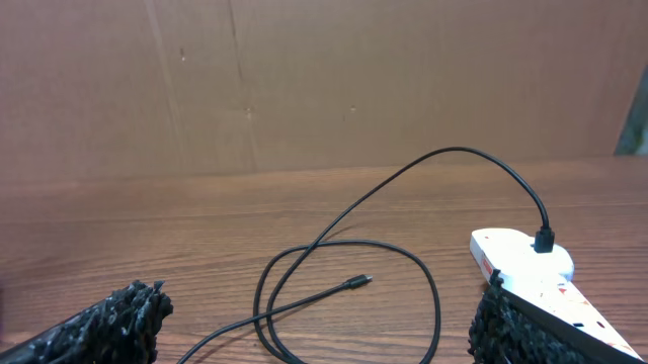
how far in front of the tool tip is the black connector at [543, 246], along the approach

16.4 cm ahead.

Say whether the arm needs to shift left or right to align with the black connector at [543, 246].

The answer is right.

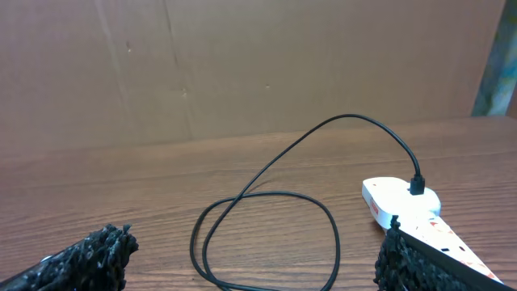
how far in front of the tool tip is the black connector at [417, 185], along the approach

17.4 cm ahead.

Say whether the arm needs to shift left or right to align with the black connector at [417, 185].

The answer is right.

